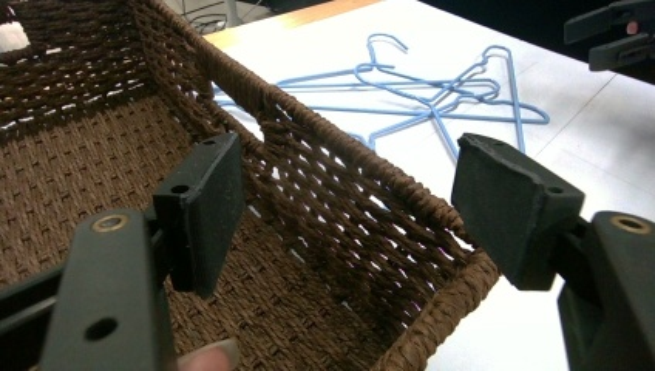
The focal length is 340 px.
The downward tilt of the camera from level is 47°.
